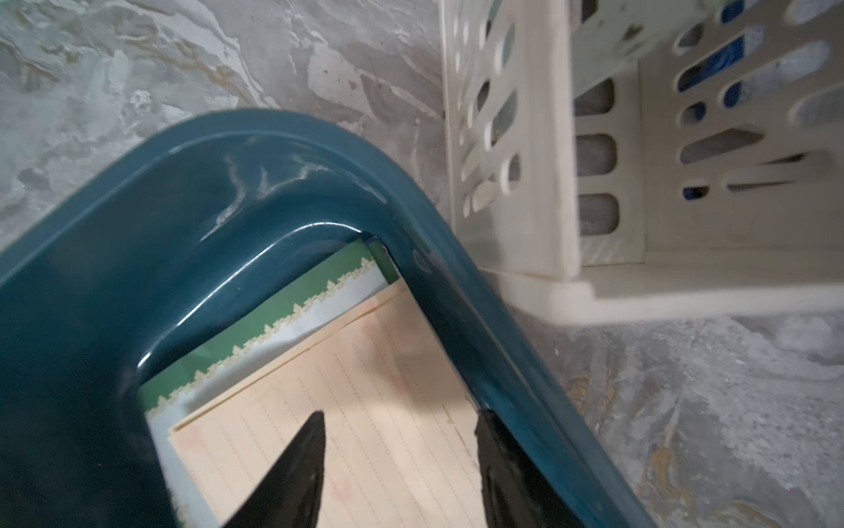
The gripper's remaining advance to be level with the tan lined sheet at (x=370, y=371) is 2.4 centimeters.
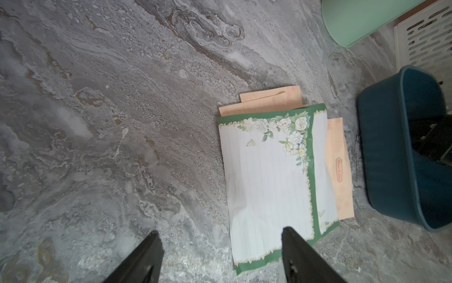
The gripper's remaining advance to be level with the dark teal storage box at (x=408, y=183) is 11.3 centimeters.
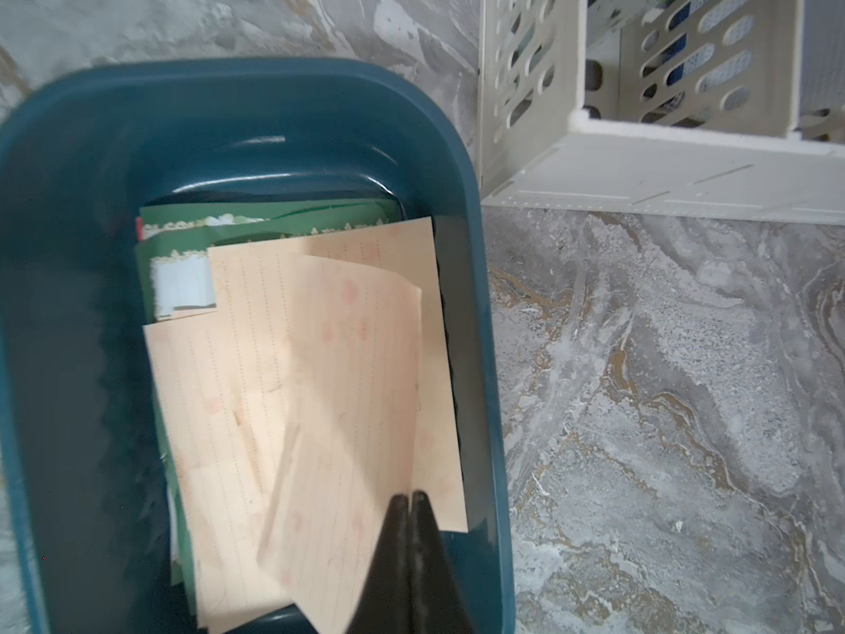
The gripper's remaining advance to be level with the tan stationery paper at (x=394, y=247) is 10.4 centimeters.
